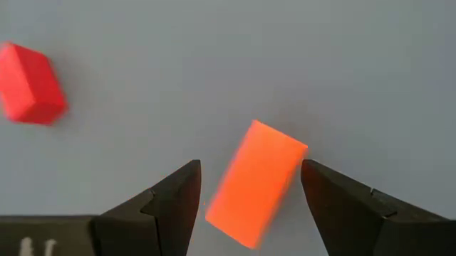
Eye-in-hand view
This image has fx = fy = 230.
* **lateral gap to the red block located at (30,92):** Left by 166mm
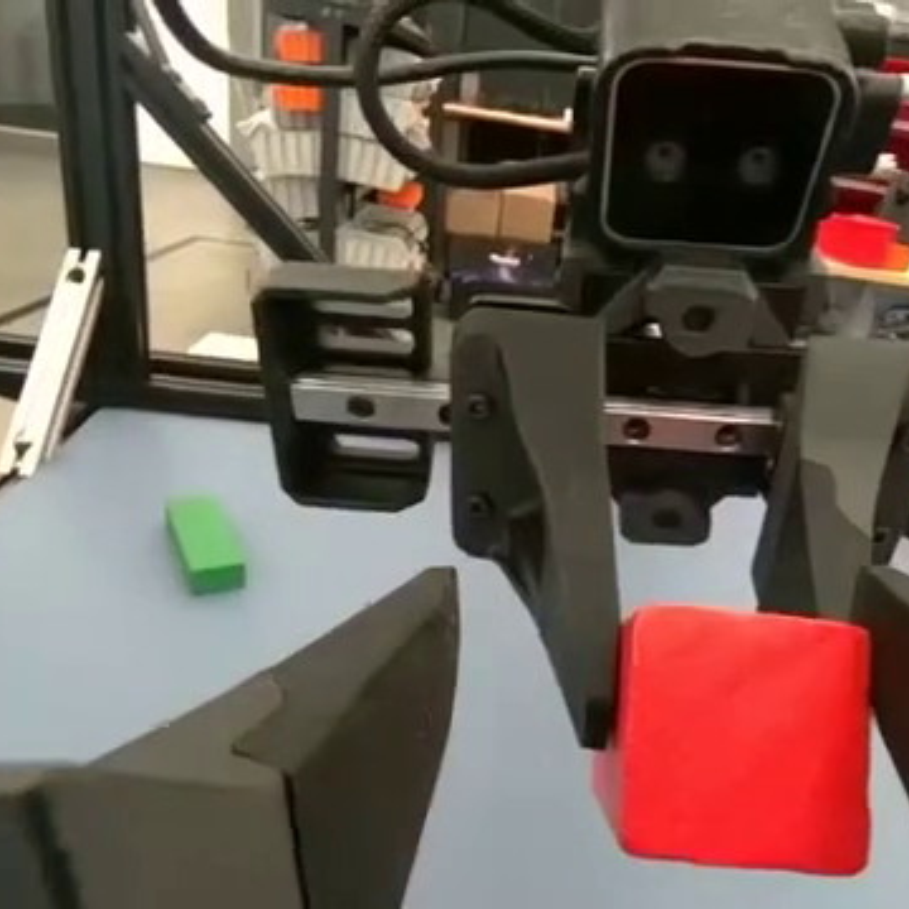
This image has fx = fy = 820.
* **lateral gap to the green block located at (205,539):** Left by 193mm
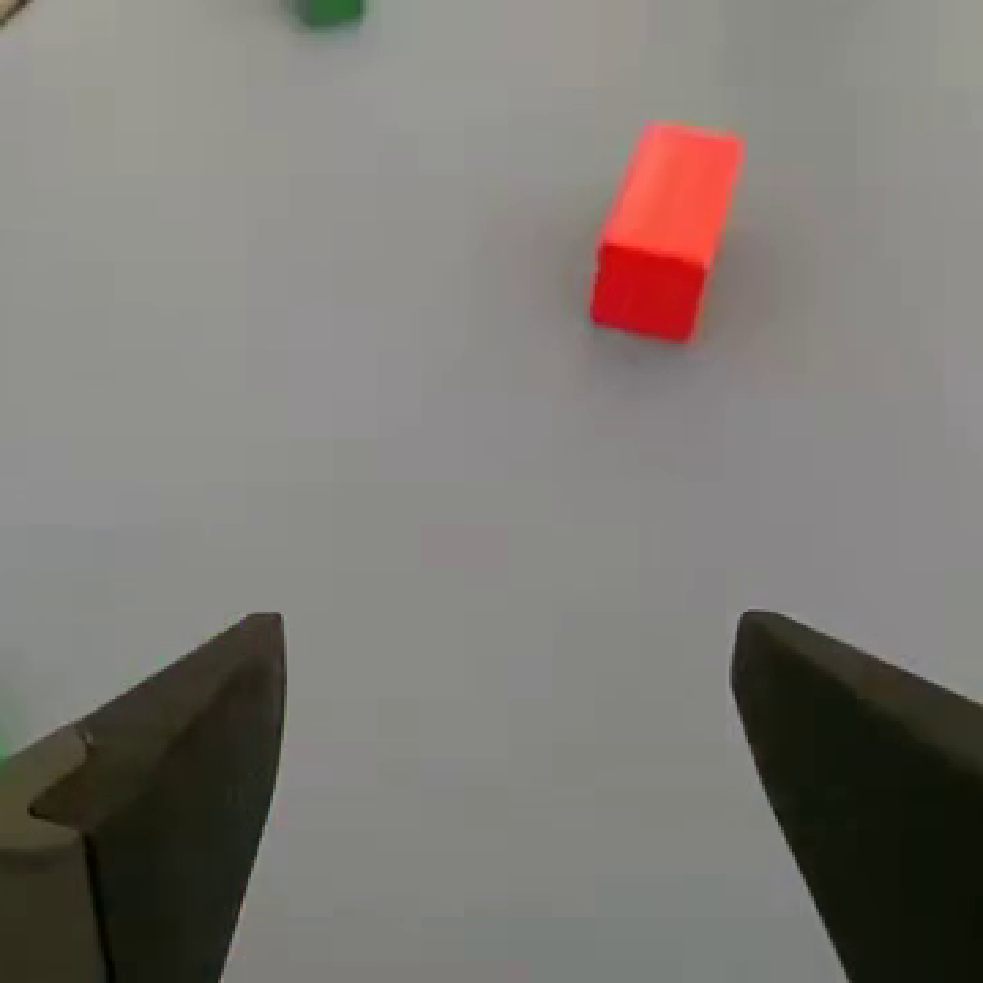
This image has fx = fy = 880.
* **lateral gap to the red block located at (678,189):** Right by 60mm
